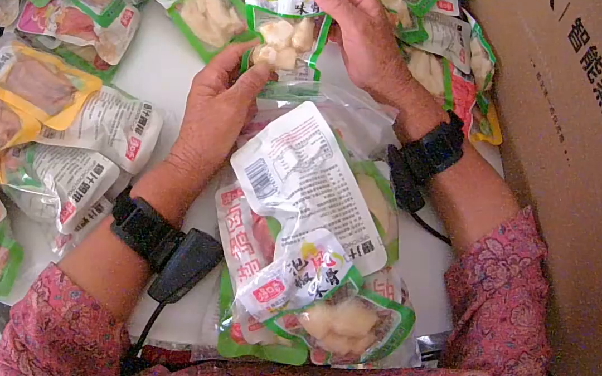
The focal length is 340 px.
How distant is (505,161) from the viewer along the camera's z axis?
0.39 metres

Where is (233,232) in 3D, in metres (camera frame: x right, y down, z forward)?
(-0.054, 0.037, 0.272)

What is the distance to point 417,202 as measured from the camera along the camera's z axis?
0.33 meters

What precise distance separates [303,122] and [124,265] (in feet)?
0.60

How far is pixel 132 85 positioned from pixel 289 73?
0.17 meters

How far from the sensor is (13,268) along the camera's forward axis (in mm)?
228

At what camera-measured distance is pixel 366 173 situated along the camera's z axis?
30.3cm

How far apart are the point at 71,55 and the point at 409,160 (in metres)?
0.37

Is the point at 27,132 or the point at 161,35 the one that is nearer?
the point at 27,132

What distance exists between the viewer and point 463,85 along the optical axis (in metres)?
0.38

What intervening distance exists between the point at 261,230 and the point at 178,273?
78mm

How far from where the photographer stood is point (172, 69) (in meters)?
0.36

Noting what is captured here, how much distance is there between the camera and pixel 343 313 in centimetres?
23.3

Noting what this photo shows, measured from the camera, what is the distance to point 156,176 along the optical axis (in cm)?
25.7

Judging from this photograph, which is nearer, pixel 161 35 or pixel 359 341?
pixel 359 341

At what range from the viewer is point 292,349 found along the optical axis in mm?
261

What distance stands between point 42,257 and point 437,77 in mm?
471

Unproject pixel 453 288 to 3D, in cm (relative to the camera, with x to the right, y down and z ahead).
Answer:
(16.0, 10.6, 31.9)

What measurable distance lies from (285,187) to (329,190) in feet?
0.10

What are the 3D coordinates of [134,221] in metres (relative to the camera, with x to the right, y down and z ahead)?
(-0.127, 0.029, 0.243)
